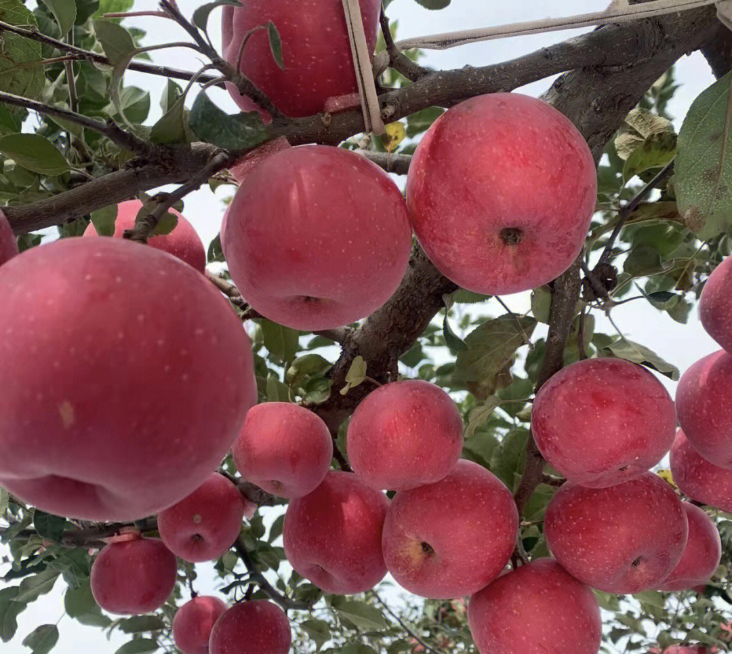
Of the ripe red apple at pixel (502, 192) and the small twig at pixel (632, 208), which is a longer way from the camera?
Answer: I'd go with the small twig.
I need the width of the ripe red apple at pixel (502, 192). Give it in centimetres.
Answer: Something like 8.7 cm.
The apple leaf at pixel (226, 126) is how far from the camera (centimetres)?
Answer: It's 37.2 cm away.
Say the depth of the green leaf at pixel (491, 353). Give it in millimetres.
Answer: Roughly 622 mm from the viewpoint.
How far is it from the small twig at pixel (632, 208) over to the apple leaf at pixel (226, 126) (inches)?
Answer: About 10.4 in.
